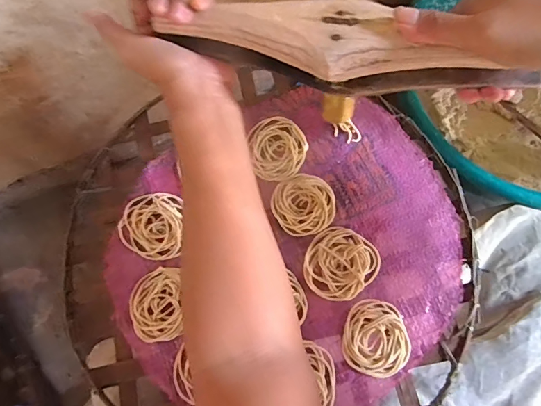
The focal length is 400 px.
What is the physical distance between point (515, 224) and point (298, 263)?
0.284 meters

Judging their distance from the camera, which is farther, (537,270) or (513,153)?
(513,153)

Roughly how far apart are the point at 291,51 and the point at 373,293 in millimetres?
234

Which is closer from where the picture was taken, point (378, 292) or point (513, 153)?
point (378, 292)

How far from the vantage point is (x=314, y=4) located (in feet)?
1.010

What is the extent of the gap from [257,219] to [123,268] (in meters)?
0.178

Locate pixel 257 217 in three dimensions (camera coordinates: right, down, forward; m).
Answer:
(-0.009, 0.012, 0.320)

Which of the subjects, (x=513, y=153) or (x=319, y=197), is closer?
(x=319, y=197)

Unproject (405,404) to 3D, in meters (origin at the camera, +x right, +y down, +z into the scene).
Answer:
(0.124, 0.183, 0.355)

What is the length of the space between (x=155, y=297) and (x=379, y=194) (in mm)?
249

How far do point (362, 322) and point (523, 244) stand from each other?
0.816 ft

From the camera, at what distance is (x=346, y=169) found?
1.405 ft

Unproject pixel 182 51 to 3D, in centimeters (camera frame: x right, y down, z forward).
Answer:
(-7.1, -12.5, 33.8)

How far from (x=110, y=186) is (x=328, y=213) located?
9.52 inches

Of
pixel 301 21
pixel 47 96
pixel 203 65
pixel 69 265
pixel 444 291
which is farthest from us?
pixel 47 96

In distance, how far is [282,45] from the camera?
0.305m

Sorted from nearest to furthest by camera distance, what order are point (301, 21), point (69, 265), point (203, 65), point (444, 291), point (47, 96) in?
1. point (301, 21)
2. point (203, 65)
3. point (444, 291)
4. point (69, 265)
5. point (47, 96)

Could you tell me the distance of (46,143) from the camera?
2.112 ft

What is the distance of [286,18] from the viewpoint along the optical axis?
0.305 metres

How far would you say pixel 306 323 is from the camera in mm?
384

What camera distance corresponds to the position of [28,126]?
0.596 metres

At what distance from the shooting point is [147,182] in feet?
1.469

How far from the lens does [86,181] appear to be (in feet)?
1.515
